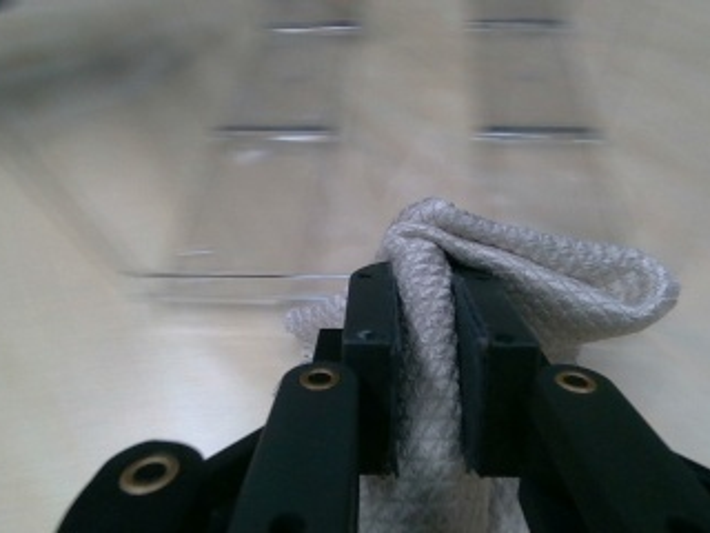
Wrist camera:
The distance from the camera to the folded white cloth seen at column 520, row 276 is 0.10 meters.
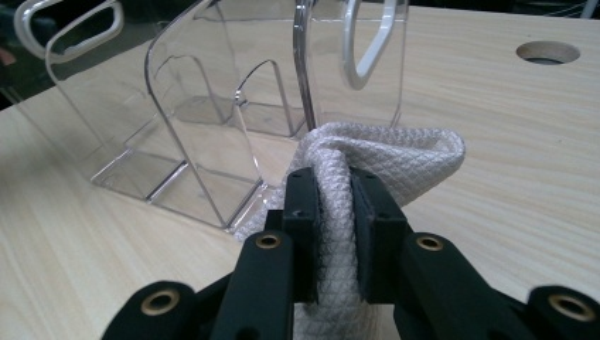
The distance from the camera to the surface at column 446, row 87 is 0.28 meters.
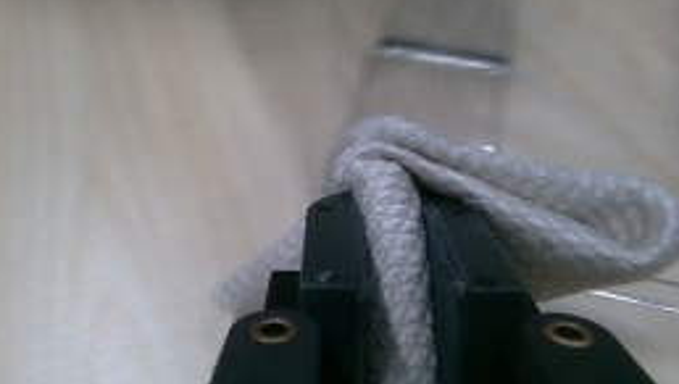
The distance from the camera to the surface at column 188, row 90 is 0.18 meters.
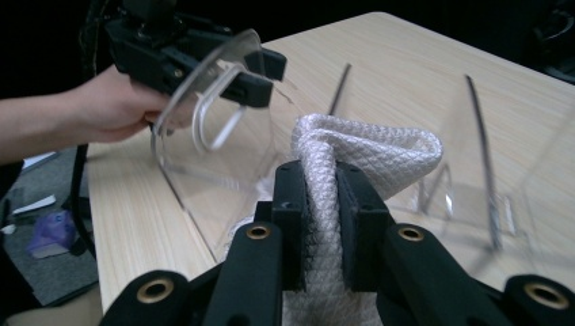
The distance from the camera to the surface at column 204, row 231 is 0.27 meters.
